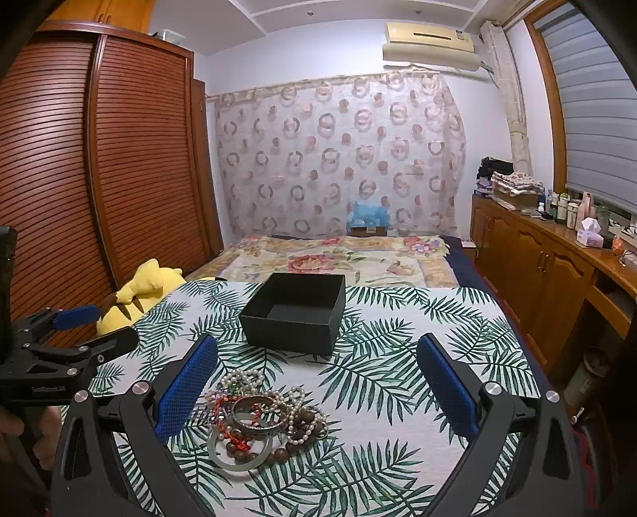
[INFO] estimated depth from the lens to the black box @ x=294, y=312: 16.1 inches
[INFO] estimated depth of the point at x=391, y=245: 55.9 inches
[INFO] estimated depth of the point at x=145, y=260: 37.7 inches
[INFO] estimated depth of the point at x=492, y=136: 61.0 inches
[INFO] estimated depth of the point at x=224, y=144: 82.3 inches
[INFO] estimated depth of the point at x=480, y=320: 12.8 inches
